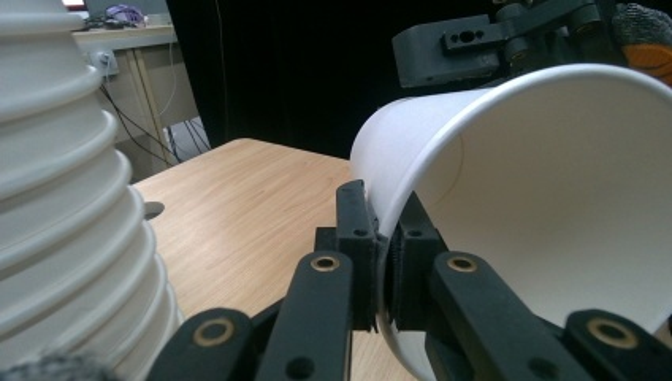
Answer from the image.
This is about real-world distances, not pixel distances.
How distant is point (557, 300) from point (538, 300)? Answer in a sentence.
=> A string stretched from point (538, 300) to point (557, 300) would measure 1 cm.
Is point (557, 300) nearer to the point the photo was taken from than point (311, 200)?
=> Yes.
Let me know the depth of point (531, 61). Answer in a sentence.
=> The depth of point (531, 61) is 14 cm.
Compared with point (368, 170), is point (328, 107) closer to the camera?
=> No.
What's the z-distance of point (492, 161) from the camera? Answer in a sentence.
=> The estimated depth of point (492, 161) from the camera is 18 cm.
